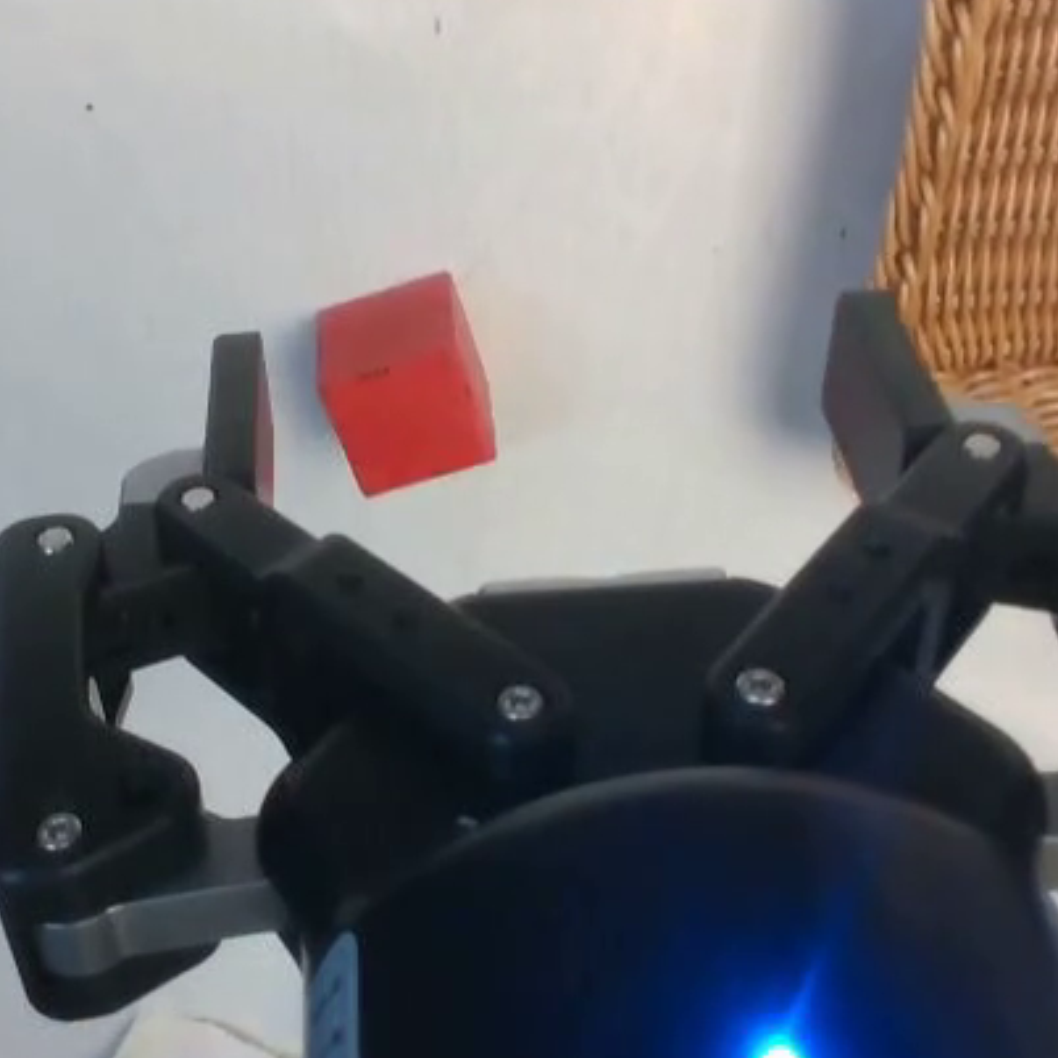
A gripper closing on the red cube at pixel (409, 385) needs an opening of about 5.5 centimeters.
The camera sees the basket at pixel (1043, 209) at a depth of 52.0 centimeters.
The estimated depth of the red cube at pixel (409, 385) from the camera is 52.1 centimeters.
